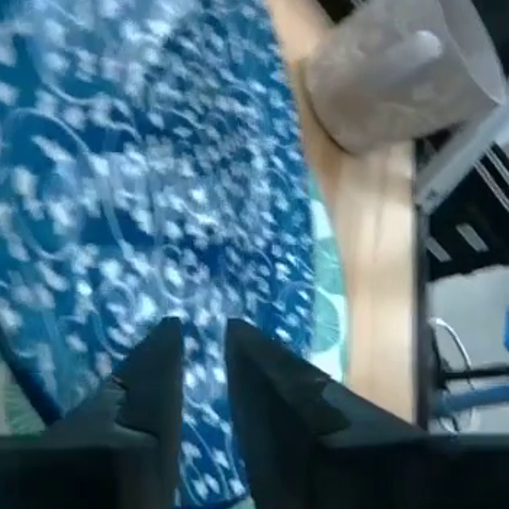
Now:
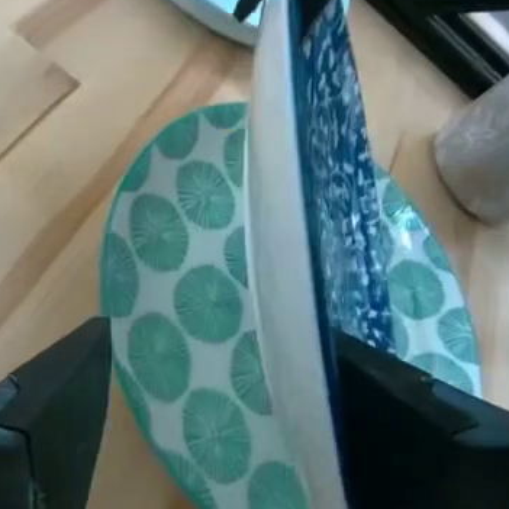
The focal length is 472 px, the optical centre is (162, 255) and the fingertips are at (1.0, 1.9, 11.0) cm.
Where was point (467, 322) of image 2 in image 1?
[334, 252]
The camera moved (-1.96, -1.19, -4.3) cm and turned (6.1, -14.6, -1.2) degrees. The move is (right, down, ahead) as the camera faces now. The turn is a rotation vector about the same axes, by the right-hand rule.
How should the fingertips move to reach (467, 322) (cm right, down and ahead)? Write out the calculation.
Match in image 1: (334, 252)
Lens distortion: small, but the point shifts too little to triangulate reliably
Estimated depth ~ 25.4 cm
Right of the camera ~ 16.7 cm
Down from the camera ~ 3.7 cm
From the fingertips = (right, down, depth) - fingertips = (16.7, 3.7, 25.4) - (1.0, 1.9, 11.0) = (15.7, 1.8, 14.4) cm
Would the fingertips close on that exact spot? no
